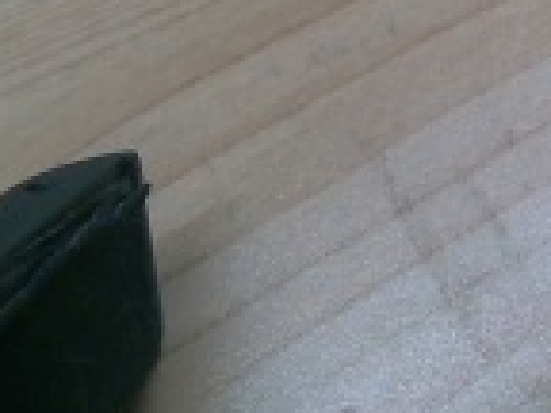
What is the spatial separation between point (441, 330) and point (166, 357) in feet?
0.11

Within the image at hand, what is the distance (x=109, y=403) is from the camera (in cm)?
8.5

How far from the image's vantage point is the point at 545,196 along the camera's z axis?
0.332 feet

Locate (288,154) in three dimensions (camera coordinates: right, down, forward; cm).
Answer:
(0.2, -0.7, 11.2)

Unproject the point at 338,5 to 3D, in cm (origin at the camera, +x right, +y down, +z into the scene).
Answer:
(0.9, -2.9, 11.8)

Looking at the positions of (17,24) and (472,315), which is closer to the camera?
(472,315)

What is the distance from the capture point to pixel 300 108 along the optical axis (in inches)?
4.47

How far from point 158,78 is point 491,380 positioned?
0.06m

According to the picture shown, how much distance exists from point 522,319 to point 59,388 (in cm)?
5.1

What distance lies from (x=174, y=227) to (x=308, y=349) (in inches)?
0.94

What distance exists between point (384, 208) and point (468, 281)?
1.4 centimetres

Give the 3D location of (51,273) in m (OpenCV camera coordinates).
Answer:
(-0.018, 0.005, 0.075)

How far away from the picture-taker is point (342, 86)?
113 millimetres

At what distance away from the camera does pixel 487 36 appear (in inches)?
4.37

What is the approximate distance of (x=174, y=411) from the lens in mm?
103

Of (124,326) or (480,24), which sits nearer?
(124,326)

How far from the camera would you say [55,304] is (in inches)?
2.98

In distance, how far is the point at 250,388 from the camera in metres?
0.10

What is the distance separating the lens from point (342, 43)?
0.12 metres

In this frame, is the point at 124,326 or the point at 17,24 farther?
the point at 17,24
